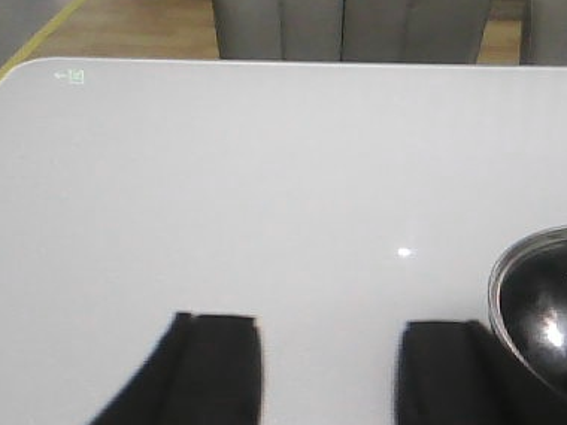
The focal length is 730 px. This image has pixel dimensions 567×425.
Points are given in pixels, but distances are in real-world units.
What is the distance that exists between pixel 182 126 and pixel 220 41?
583 millimetres

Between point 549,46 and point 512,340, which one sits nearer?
point 512,340

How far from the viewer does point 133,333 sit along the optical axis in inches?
19.61

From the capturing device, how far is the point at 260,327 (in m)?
0.501

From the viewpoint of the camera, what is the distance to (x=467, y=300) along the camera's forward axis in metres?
0.521

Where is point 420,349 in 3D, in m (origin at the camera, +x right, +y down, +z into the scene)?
(0.020, 0.020, 0.108)

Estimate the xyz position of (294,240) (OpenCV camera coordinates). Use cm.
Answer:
(0.9, 2.3, 58.7)

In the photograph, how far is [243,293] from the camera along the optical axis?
532mm

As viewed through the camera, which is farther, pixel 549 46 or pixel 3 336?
pixel 549 46

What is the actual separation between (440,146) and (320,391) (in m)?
0.347

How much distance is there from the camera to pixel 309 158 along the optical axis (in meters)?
0.699

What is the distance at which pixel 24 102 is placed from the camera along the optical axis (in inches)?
31.08

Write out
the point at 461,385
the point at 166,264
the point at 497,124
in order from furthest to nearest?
1. the point at 497,124
2. the point at 166,264
3. the point at 461,385

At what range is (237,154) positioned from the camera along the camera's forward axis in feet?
2.321

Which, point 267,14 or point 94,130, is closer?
point 94,130

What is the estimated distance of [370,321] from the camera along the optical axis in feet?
1.652

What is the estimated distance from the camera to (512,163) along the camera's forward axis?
2.270 feet

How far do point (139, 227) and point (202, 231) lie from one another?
0.169ft

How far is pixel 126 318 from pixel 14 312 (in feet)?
0.252

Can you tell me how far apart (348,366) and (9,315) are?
0.233m

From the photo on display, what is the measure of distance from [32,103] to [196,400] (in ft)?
2.467

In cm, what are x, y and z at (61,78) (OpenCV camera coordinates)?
(-25.0, -15.3, 84.9)

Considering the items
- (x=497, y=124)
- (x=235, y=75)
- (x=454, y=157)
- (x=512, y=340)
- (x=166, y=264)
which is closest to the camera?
(x=512, y=340)
